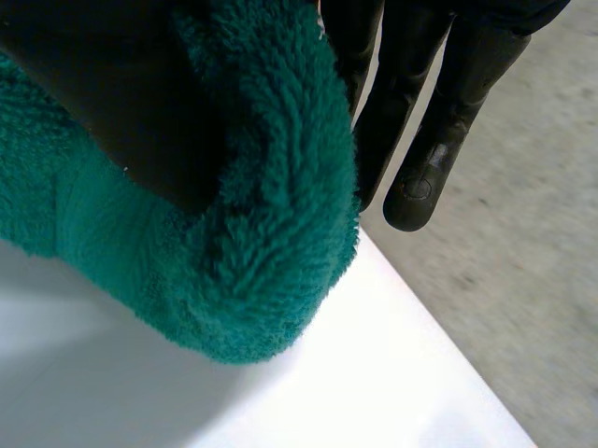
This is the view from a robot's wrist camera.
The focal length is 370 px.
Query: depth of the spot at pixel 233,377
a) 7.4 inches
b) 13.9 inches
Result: a)
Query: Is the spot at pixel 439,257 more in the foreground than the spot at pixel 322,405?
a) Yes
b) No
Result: b)
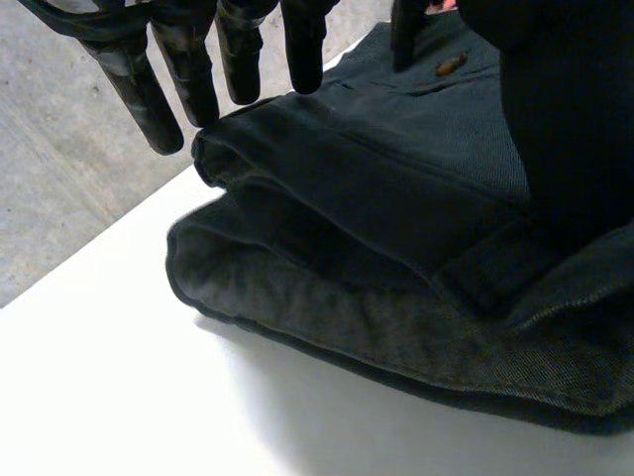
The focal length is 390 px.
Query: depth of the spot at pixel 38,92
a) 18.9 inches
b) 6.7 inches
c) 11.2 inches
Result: a)
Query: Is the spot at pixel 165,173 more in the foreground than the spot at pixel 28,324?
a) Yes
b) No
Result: b)
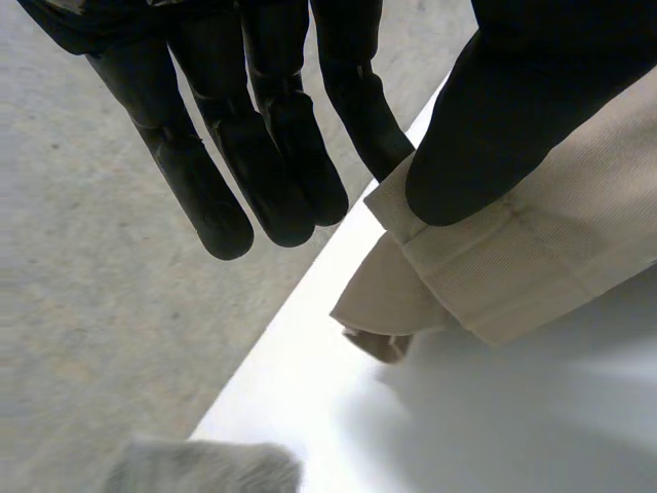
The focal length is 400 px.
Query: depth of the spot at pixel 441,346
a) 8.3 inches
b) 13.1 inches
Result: a)
